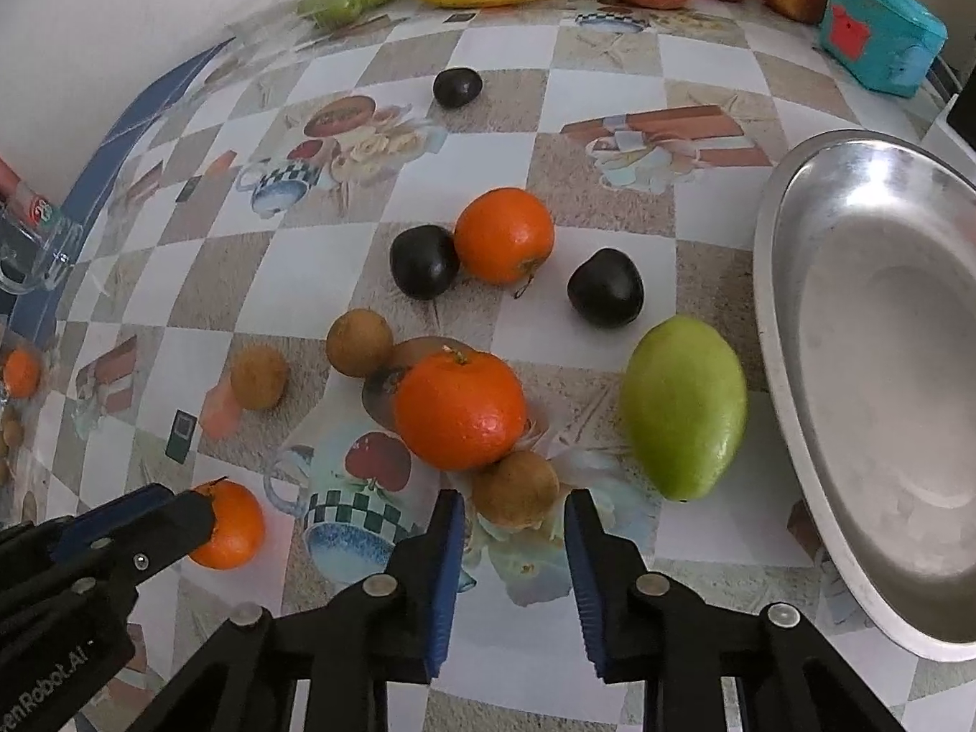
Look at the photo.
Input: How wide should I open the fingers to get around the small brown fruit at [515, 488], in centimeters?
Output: 2.7 centimeters
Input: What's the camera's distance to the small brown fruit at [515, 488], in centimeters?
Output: 12.7 centimeters
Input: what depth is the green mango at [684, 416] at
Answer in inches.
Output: 4.4 inches
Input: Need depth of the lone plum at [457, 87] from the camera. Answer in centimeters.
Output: 19.4 centimeters
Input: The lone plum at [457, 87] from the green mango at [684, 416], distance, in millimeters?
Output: 202 millimeters
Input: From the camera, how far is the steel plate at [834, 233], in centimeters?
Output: 14.9 centimeters
